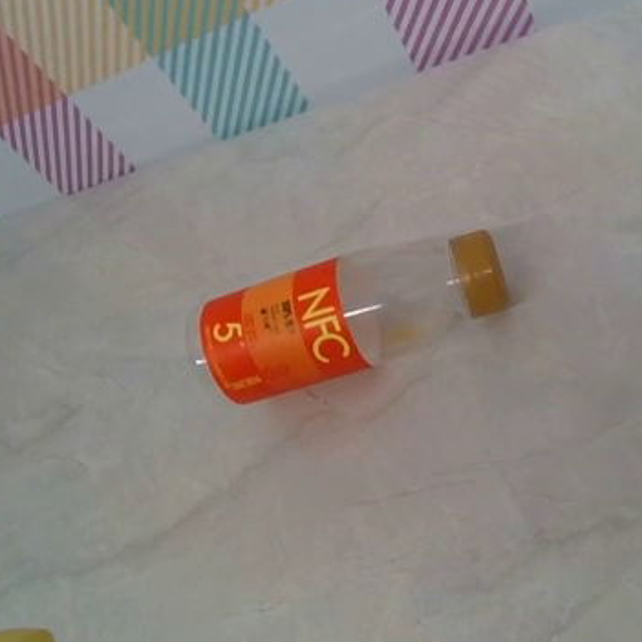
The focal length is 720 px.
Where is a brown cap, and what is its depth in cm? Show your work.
Pixel: (476, 256)
Endpoints: (468, 233), (491, 314)
Apparent size = √((491 - 468)² + (314 - 233)²) = 84 px
Real size ≈ 4.0 cm
Distance from the camera = focal length × real size / apparent size = 720 × 4.0 / 84 = 34.3 cm
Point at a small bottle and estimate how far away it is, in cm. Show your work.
Pixel: (326, 321)
Endpoints: (198, 363), (500, 263)
Apparent size = √((500 - 198)² + (363 - 263)²) = 318 px
Real size ≈ 15.5 cm
Distance from the camera = focal length × real size / apparent size = 720 × 15.5 / 318 = 35.1 cm
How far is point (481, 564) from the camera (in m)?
0.301
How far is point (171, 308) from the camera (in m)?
0.490
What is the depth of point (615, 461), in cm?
29.8
